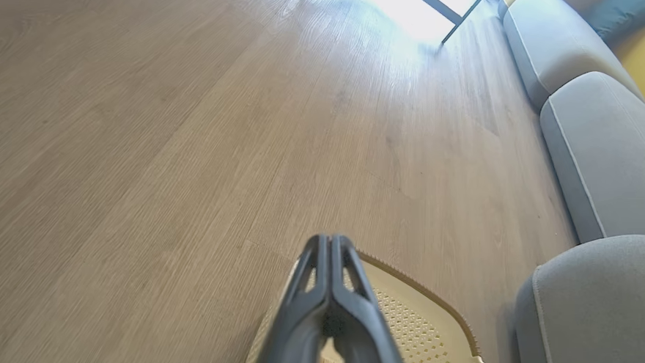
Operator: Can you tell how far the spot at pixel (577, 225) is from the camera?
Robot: 1.161 m
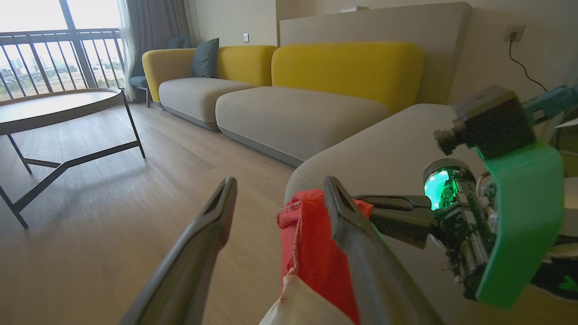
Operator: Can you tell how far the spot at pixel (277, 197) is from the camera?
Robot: 1.054 m
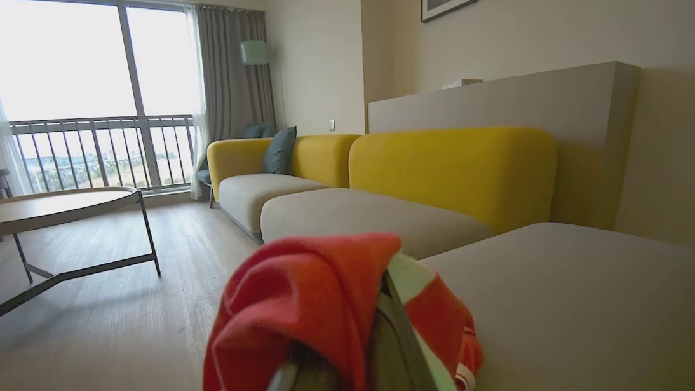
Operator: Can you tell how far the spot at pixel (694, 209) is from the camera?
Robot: 0.962 m
